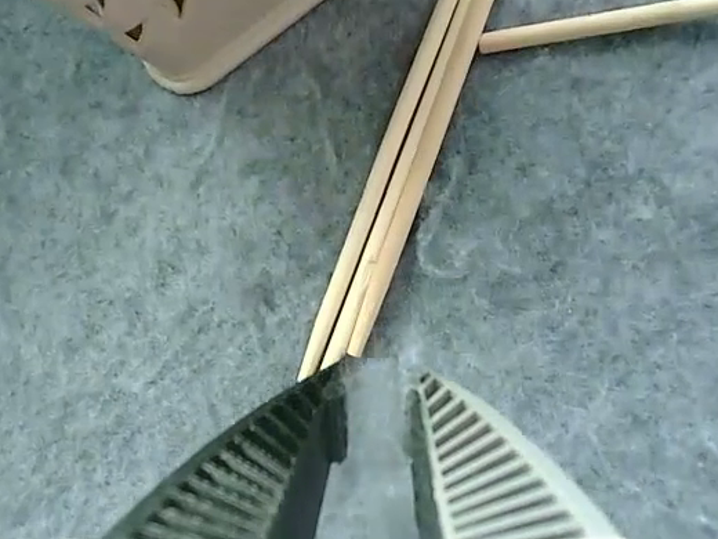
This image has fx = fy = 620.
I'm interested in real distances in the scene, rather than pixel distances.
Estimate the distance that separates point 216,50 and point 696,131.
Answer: The vector from point 216,50 to point 696,131 has a length of 0.143 m.
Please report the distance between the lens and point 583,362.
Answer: Relative to the camera, point 583,362 sits at a depth of 0.164 m.
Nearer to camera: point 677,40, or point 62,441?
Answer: Point 677,40 and point 62,441 differ in depth, and the closer of them is point 677,40.
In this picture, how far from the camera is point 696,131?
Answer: The camera's distance to point 696,131 comes out to 0.161 m.
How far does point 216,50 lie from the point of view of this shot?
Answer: The depth of point 216,50 is 0.202 m.
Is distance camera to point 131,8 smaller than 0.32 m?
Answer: yes
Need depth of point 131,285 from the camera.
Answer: Looking through the camera, point 131,285 is about 0.213 m away.
